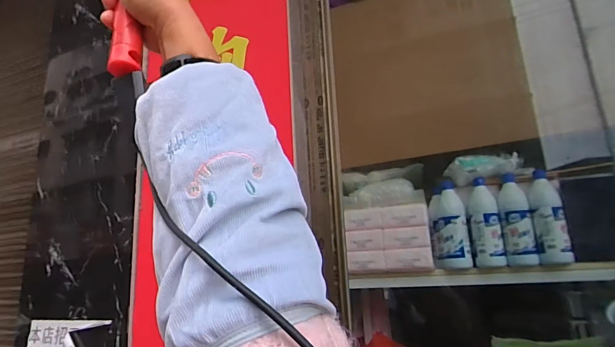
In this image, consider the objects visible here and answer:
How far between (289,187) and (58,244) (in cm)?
106.7

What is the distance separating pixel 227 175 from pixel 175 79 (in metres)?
0.093

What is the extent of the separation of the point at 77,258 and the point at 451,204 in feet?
3.325

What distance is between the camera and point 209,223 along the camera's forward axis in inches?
9.99

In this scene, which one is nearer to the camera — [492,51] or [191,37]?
[191,37]

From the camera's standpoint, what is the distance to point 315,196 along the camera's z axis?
0.953 m

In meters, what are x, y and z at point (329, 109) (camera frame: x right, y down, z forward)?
(0.057, -0.169, 1.009)

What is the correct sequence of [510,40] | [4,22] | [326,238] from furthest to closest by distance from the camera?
[4,22] → [510,40] → [326,238]

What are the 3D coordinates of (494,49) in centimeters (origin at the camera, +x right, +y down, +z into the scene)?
(59.7, -39.5, 122.0)

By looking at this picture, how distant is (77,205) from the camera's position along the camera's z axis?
3.536 ft

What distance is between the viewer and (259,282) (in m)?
0.229

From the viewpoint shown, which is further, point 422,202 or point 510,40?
point 510,40

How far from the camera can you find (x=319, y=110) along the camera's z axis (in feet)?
3.322

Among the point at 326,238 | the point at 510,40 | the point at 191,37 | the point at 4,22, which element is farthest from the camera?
the point at 4,22

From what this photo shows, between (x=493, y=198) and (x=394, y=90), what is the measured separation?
2.912 feet

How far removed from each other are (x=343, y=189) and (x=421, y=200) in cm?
23.3

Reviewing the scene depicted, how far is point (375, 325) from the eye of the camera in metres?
1.283

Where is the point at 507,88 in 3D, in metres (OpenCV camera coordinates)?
(0.578, -0.245, 1.105)

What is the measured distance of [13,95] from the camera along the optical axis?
2.257m

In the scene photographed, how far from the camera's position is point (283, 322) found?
0.212 meters

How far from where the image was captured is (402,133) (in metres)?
1.642

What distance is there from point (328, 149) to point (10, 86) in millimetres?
2239

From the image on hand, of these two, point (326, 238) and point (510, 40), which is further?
point (510, 40)
